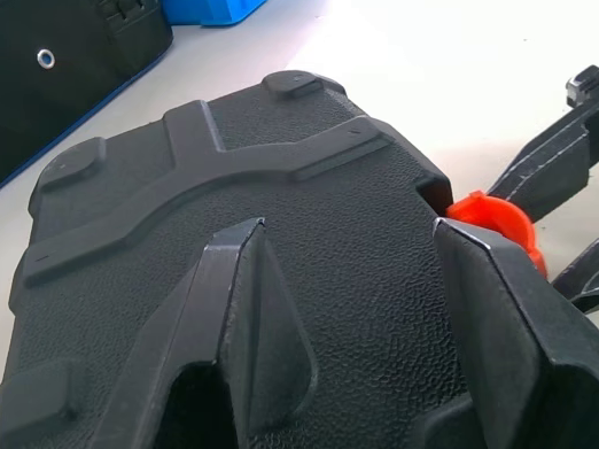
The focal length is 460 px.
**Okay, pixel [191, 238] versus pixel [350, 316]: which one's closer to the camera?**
Pixel [350, 316] is nearer the lens.

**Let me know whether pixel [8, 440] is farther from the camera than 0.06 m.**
yes

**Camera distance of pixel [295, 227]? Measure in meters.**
It's roughly 0.140 m from the lens.

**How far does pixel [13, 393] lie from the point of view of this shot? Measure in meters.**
0.115 m, roughly.

